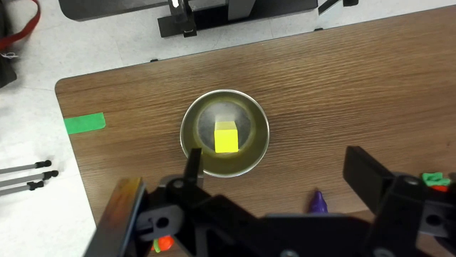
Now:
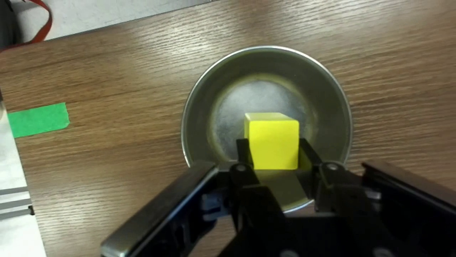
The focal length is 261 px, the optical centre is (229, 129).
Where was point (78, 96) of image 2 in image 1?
[111, 109]
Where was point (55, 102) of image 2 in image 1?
[96, 112]
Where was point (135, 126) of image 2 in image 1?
[148, 127]
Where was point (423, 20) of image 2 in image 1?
[314, 69]
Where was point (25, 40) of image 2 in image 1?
[14, 30]
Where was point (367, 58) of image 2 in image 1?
[285, 89]
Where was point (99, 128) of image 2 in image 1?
[125, 128]
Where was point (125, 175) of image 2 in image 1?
[142, 156]
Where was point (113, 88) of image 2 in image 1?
[134, 104]
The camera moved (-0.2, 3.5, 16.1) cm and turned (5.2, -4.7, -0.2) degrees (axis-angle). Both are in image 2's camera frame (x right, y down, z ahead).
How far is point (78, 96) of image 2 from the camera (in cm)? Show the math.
Same point in image 1: (111, 109)
Lens distortion: small
Without the rotation = (111, 109) rotated by (-5.2, 4.7, 0.2) degrees = (136, 133)
Parallax in x = 136 - 78 = 58 px
Pixels from centre = 136 - 229 = -93 px
Depth = (focal length * move right - pixels from centre * move ahead) / parallax = (261 * (-0.2) - (-93) * 16.1) / 58 = (-52.2 - (-1497.3)) / 58 = 1445.1 / 58 = 24.9 cm
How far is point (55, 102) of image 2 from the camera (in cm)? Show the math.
Same point in image 1: (96, 112)
Lens distortion: small
Without the rotation = (96, 112) rotated by (-5.2, 4.7, 0.2) degrees = (122, 136)
Parallax in x = 122 - 55 = 67 px
Pixels from centre = 122 - 229 = -107 px
Depth = (focal length * move right - pixels from centre * move ahead) / parallax = (261 * (-0.2) - (-107) * 16.1) / 67 = (-52.2 - (-1722.7)) / 67 = 1670.5 / 67 = 24.9 cm
